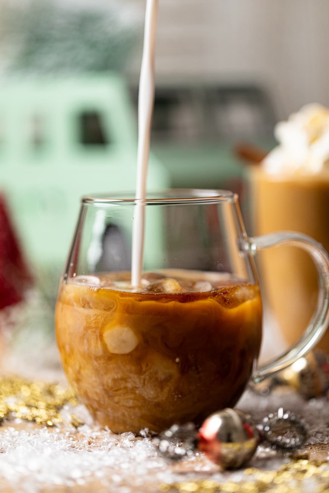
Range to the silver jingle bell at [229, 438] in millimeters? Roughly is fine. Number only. 362
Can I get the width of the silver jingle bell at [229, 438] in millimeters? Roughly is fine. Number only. 24
